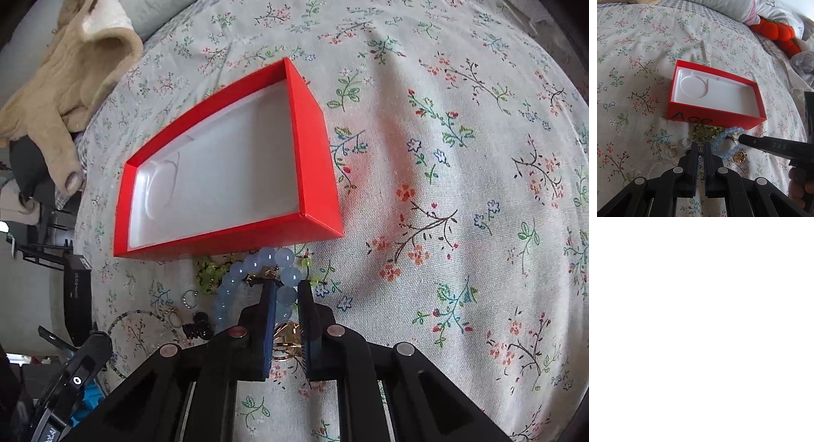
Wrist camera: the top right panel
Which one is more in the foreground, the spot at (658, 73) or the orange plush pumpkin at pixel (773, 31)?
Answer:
Pretty sure it's the spot at (658, 73).
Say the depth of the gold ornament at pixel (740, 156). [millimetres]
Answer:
221 millimetres from the camera.
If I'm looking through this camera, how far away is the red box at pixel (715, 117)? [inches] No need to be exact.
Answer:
Maybe 8 inches.
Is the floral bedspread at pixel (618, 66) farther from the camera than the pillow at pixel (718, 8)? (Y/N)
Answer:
N.
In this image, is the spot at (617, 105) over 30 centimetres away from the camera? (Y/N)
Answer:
N.
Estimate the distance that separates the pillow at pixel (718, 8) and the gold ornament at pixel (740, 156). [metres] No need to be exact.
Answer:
Roughly 0.76 metres.
